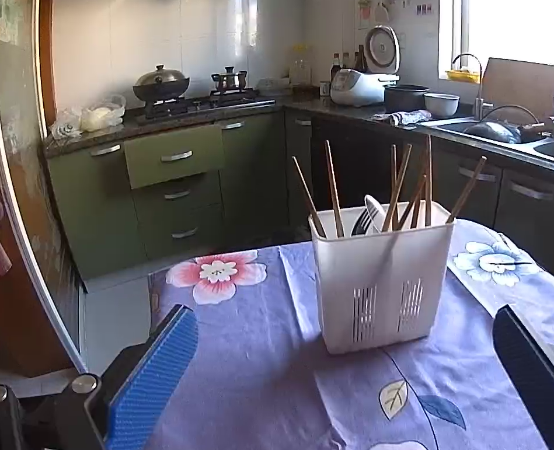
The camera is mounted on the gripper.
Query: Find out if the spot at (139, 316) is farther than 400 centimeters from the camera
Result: Nope.
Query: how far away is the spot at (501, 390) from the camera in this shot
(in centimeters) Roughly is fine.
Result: 30 centimeters.
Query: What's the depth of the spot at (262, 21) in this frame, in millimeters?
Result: 2179 millimeters.
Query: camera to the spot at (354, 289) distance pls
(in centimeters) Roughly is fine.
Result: 35 centimeters.
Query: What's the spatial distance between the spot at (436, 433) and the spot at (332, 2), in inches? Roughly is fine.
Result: 95 inches.
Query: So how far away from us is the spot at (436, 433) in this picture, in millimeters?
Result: 276 millimeters.
